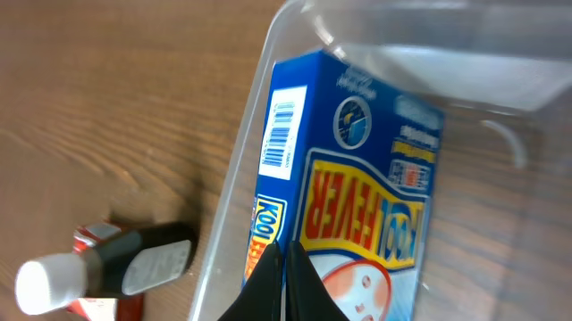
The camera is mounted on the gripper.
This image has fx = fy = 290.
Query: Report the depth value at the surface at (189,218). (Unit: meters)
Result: 0.258 meters.
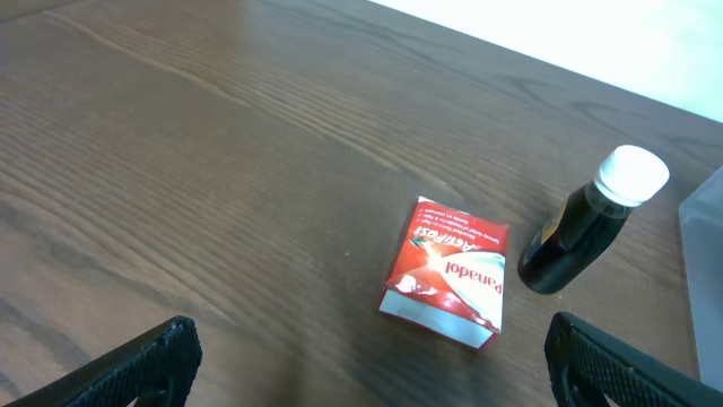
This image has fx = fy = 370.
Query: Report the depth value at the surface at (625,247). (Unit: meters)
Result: 0.312 meters.
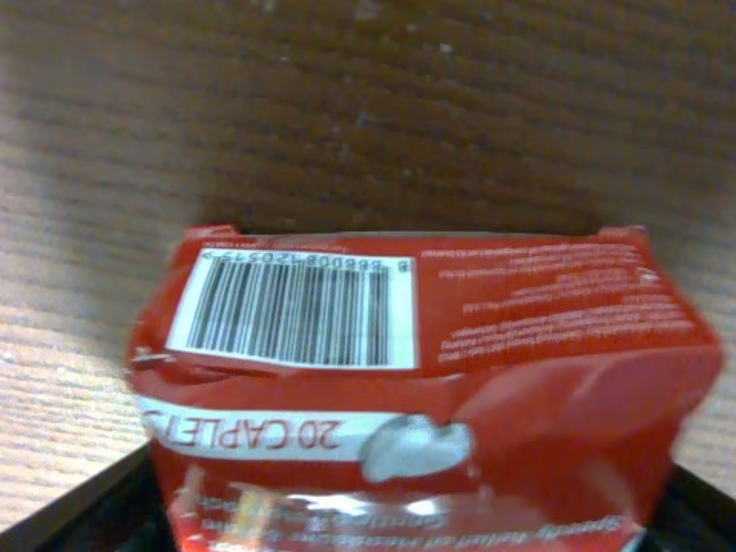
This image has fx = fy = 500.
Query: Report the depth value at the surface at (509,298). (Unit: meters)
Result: 0.067 meters.
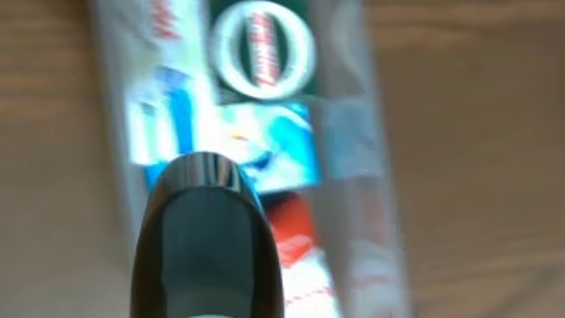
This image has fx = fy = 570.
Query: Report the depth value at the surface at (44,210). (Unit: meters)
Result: 0.341 meters.
